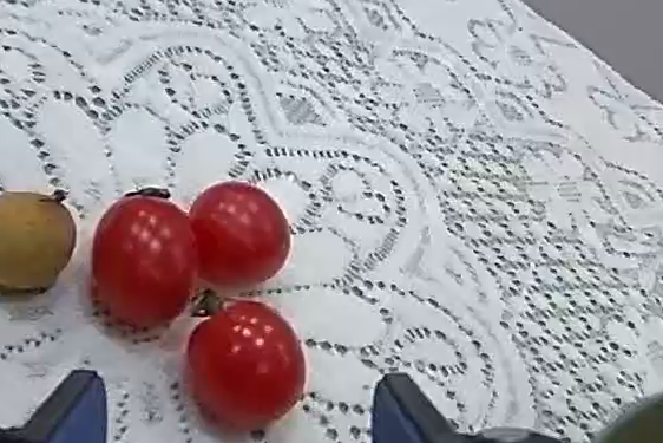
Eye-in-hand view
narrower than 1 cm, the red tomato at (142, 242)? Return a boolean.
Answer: false
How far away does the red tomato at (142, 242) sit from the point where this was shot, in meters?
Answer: 0.224 m
